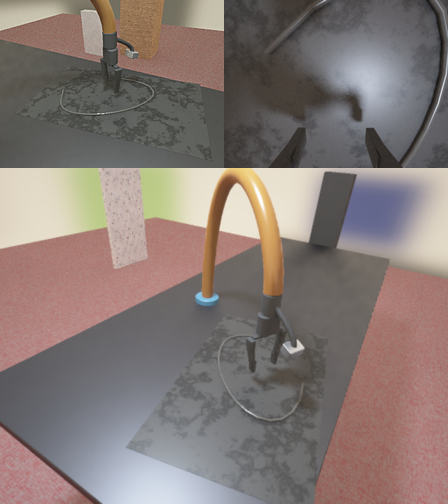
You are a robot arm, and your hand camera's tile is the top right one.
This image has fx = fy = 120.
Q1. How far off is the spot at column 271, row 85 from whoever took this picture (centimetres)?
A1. 13.7 cm or so.

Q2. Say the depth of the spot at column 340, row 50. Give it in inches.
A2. I'd estimate 4.9 in.

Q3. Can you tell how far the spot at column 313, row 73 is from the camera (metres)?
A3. It's 0.132 m away.

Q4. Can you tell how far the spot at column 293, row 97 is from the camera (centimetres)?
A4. Estimated at 14.1 cm.

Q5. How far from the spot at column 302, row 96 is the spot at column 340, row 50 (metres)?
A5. Somewhere around 0.071 m.

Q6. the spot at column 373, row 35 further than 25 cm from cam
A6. Nope.

